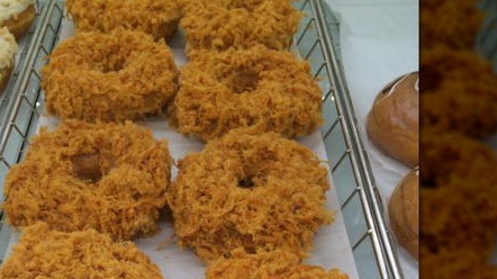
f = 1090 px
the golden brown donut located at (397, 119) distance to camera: 67.2 cm.
